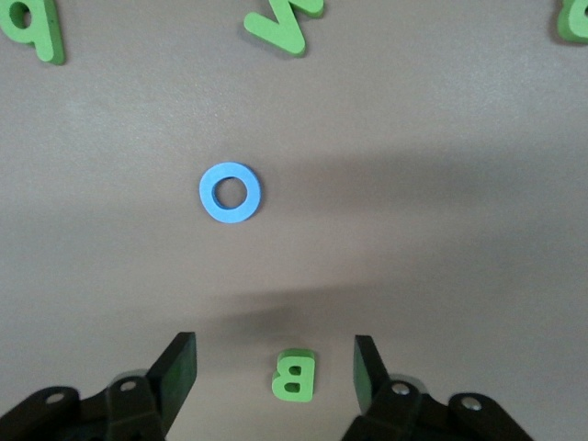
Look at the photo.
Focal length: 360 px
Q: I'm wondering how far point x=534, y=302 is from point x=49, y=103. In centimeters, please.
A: Somewhere around 29.7 cm.
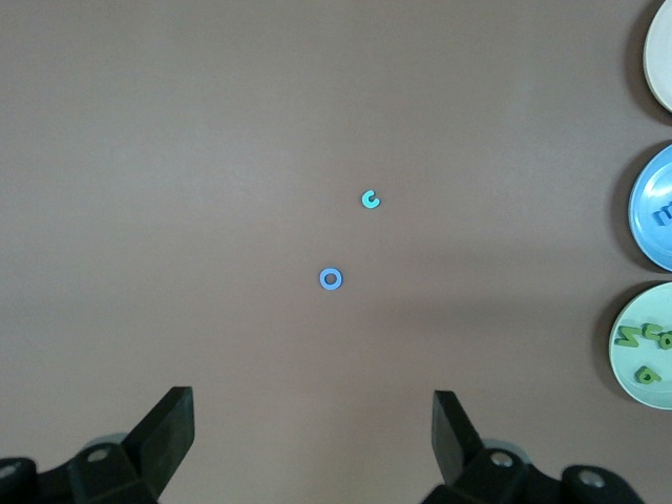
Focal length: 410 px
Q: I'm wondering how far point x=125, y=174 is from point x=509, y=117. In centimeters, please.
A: Somewhere around 57.2 cm.
